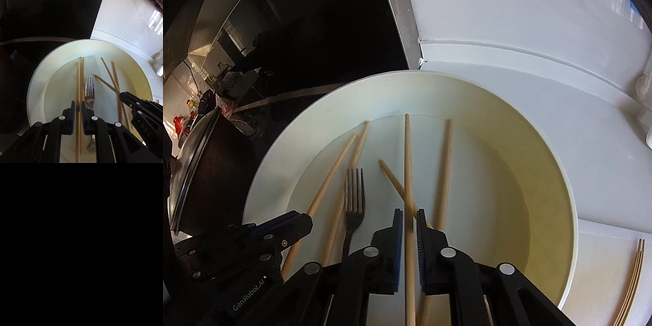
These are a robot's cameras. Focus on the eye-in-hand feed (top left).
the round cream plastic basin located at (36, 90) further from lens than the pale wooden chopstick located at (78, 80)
no
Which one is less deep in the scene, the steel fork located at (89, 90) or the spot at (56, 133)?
spot at (56, 133)
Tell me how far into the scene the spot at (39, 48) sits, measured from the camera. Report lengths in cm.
22.4
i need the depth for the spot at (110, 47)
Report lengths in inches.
7.2
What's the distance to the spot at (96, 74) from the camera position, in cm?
19.1
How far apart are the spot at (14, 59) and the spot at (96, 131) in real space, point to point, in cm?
23.3
